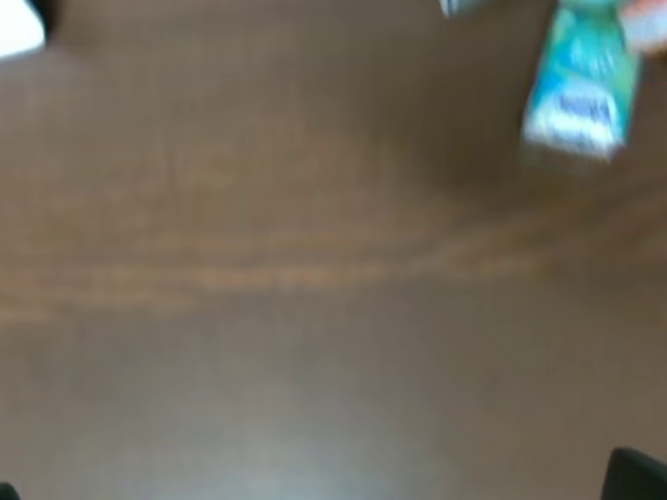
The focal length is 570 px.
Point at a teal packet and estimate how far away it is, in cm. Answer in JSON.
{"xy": [582, 96], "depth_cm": 32.0}
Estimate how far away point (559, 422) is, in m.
0.326
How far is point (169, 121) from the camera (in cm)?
39.4
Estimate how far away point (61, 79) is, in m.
0.413
